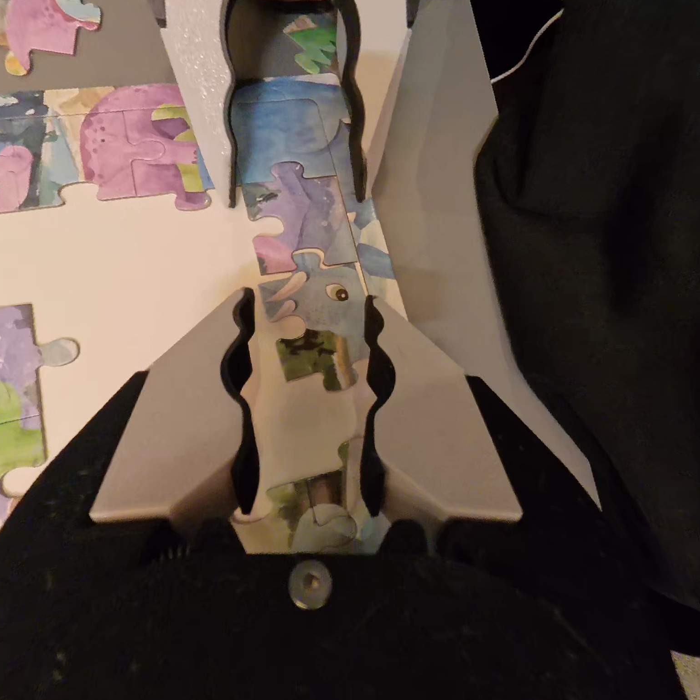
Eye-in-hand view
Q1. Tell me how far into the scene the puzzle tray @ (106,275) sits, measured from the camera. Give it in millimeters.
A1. Depth: 147 mm.

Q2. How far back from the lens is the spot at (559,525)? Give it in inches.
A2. The spot at (559,525) sits about 2.6 in away.

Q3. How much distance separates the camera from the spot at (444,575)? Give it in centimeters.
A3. It's roughly 5.4 cm from the lens.

